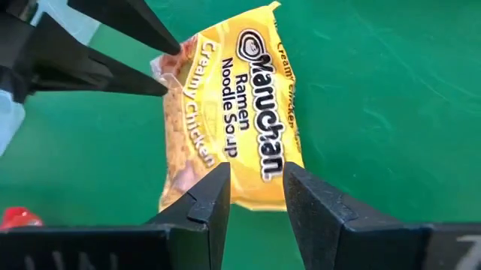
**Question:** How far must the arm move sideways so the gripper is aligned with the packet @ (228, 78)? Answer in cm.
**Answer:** It comes to 1.8 centimetres to the left.

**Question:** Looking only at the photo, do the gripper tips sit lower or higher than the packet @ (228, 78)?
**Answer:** In the photo, the gripper tips appear lower than the packet @ (228, 78).

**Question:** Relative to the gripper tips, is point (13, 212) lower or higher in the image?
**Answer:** In the image, point (13, 212) appears lower than the gripper tips.

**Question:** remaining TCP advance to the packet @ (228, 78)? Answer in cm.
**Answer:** 6.8 centimetres from the fingertips.

